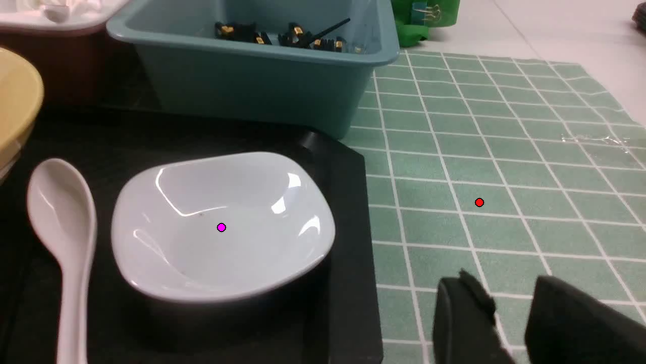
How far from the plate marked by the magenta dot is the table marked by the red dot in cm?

Around 20.5 cm.

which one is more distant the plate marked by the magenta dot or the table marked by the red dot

The table sits farther back.

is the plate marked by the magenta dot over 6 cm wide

Yes.

